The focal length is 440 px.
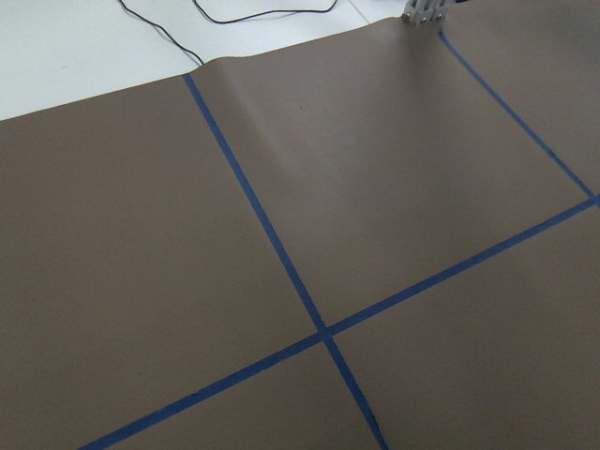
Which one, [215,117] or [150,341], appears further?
[215,117]

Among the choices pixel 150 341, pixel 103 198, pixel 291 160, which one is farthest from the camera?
pixel 291 160

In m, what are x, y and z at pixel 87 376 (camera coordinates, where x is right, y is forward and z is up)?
(-0.194, 0.397, -0.136)

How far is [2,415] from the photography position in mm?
375

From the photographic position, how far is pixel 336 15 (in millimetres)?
860

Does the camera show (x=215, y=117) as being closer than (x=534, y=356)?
No

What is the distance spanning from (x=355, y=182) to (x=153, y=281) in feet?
0.853

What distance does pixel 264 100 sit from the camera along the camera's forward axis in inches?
22.95

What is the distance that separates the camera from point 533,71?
66.9 centimetres

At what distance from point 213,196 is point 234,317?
146 mm

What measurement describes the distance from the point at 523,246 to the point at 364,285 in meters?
0.203

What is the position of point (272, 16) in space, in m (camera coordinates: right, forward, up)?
(-0.054, 0.839, 0.407)

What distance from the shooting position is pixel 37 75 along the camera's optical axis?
2.300 ft

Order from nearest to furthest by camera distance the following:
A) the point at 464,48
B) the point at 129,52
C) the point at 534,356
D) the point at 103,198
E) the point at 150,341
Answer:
the point at 150,341 → the point at 534,356 → the point at 103,198 → the point at 464,48 → the point at 129,52

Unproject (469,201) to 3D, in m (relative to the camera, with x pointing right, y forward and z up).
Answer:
(0.207, 0.537, 0.033)

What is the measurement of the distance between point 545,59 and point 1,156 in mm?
776

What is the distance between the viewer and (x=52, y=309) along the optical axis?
423mm

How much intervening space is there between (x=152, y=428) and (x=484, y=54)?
26.61 inches

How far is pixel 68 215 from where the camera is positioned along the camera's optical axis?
1.554 feet

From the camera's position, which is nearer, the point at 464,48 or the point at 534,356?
the point at 534,356

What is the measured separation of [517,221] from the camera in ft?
1.735

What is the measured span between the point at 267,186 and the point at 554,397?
37.4 centimetres

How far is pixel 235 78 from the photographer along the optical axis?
0.597 metres
